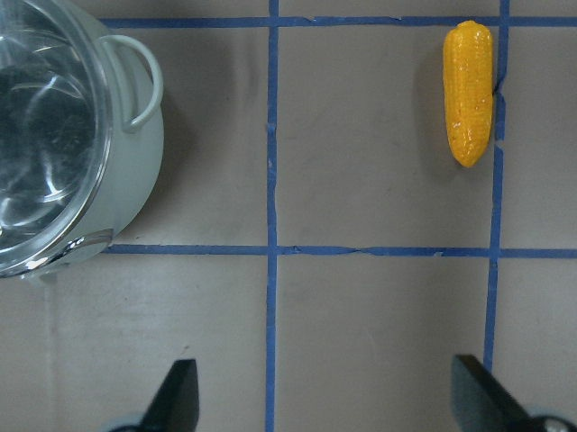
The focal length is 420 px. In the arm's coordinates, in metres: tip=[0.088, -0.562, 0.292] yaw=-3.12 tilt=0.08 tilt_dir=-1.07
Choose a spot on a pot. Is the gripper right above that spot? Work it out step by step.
Pot: at (83, 132)
Going straight down, the gripper lands at: (312, 263)
Error right in the image ≈ -0.218 m
Error up in the image ≈ 0.137 m
Image right, in the arm's axes = (cos(yaw), sin(yaw)) = (cos(-3.12), sin(-3.12)) = (-1.000, -0.022)
Image up, in the arm's axes = (-sin(yaw), cos(yaw)) = (0.022, -1.000)
Move = error right · image right + error up · image up = -0.218 · (-1.000, -0.022) + 0.137 · (0.022, -1.000) = (0.221, -0.132) m
New position = tip + move = (0.088, -0.562) + (0.221, -0.132) = (0.309, -0.694) m
Length of the move = √(0.221² + (-0.132)²) = 0.257 m
Lined up (within 0.02 m)? 0.257 ≥ 0.02, so no
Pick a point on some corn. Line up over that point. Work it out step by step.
Corn: at (467, 49)
Going straight down, the gripper lands at: (312, 263)
Error right in the image ≈ 0.146 m
Error up in the image ≈ 0.206 m
Image right, in the arm's axes = (cos(yaw), sin(yaw)) = (cos(-3.12), sin(-3.12)) = (-1.000, -0.022)
Image up, in the arm's axes = (-sin(yaw), cos(yaw)) = (0.022, -1.000)
Move = error right · image right + error up · image up = 0.146 · (-1.000, -0.022) + 0.206 · (0.022, -1.000) = (-0.141, -0.209) m
New position = tip + move = (0.088, -0.562) + (-0.141, -0.209) = (-0.053, -0.771) m
Length of the move = √((-0.141)² + (-0.209)²) = 0.252 m
Lined up already (within 0.02 m)? 0.252 ≥ 0.02, so no
